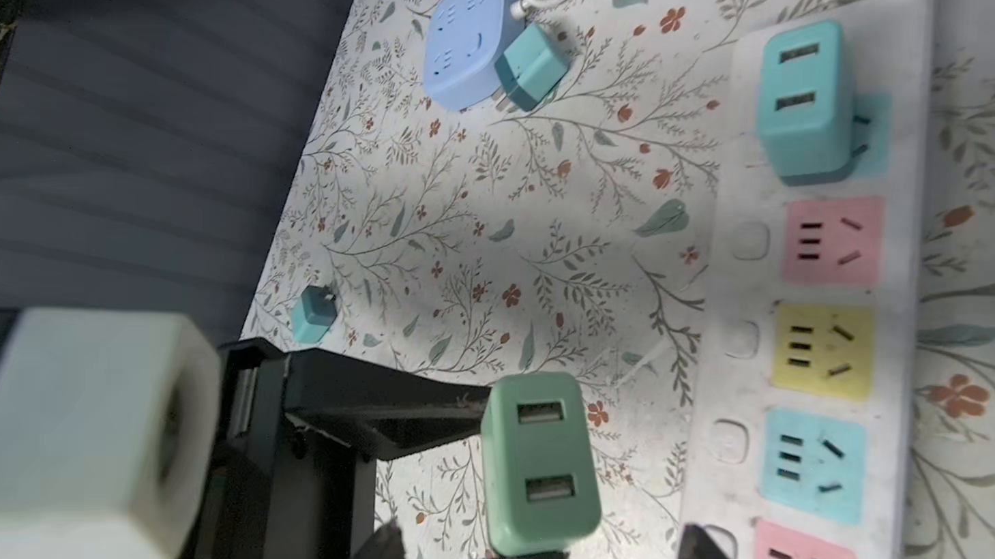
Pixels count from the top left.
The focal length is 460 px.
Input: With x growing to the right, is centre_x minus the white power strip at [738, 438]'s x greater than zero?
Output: No.
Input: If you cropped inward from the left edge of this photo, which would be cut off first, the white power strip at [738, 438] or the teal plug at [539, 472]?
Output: The teal plug.
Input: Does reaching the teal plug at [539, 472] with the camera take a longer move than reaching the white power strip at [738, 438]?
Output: No.
